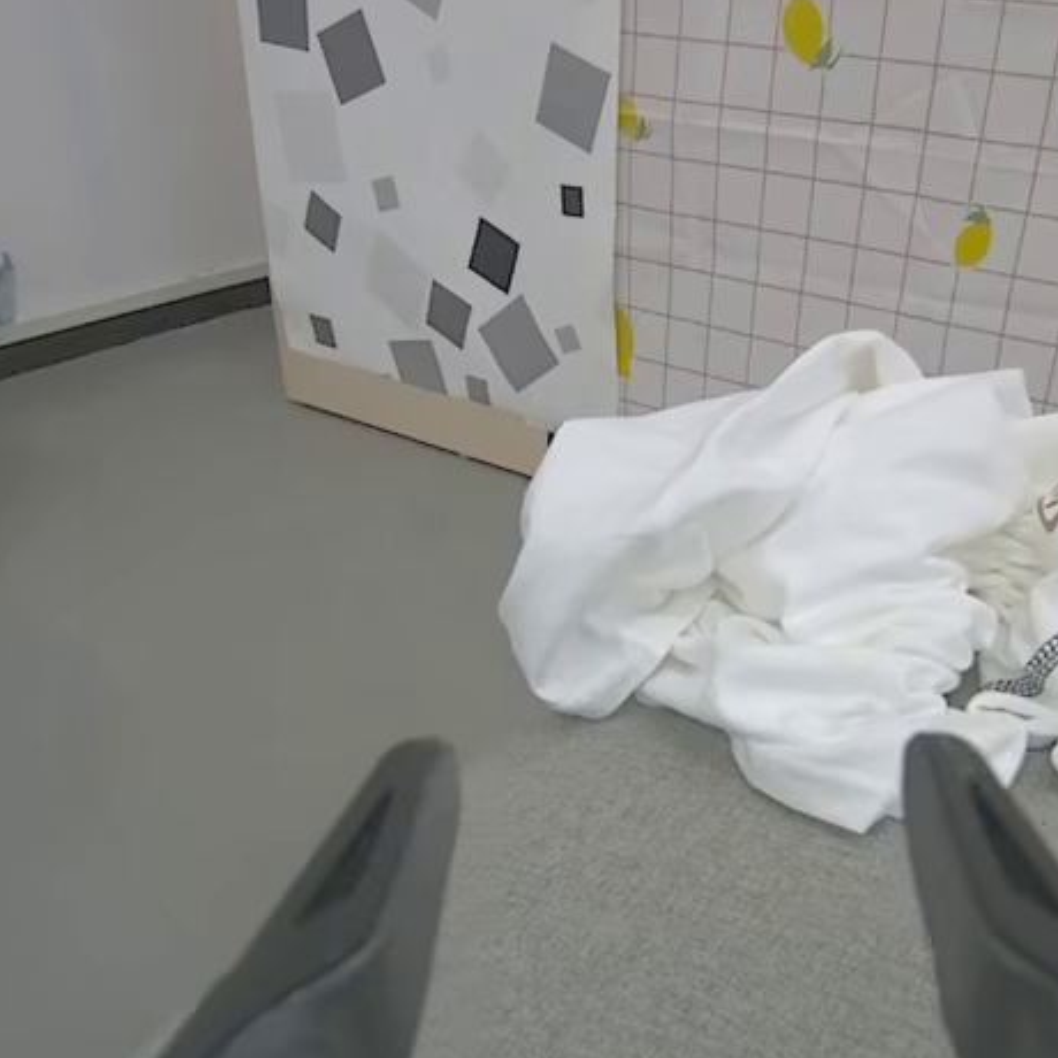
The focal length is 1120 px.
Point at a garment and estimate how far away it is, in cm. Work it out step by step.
Position in the image: (734, 587)
Endpoints: (511, 579), (965, 582)
Size in pixels = √((965 - 511)² + (582 - 579)²) = 454 px
Physical size ≈ 14.7 cm
Distance from the camera = focal length × physical size / size in pixels = 1120 × 14.7 / 454 = 36.3 cm
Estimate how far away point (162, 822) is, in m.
0.890
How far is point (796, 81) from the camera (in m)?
0.971
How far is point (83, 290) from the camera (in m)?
1.658
